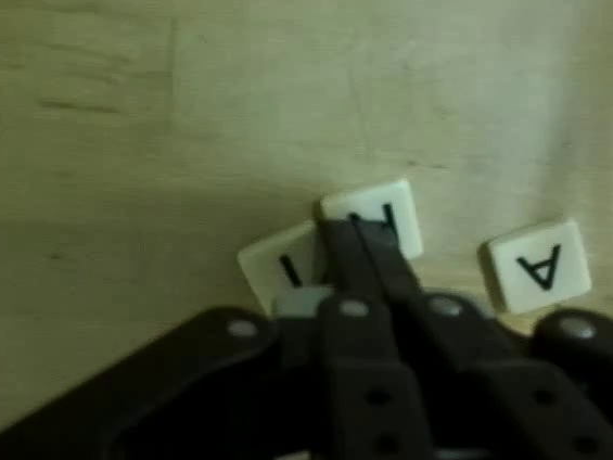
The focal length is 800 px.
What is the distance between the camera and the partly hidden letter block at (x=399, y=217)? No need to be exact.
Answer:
176 mm
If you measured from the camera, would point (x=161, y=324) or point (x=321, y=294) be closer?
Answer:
point (x=321, y=294)
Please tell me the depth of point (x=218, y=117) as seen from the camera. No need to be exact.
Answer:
162 mm
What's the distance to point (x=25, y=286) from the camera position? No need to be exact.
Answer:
174 mm
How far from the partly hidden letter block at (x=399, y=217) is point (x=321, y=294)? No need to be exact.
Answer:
37 mm
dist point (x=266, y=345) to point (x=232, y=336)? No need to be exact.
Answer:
5 mm
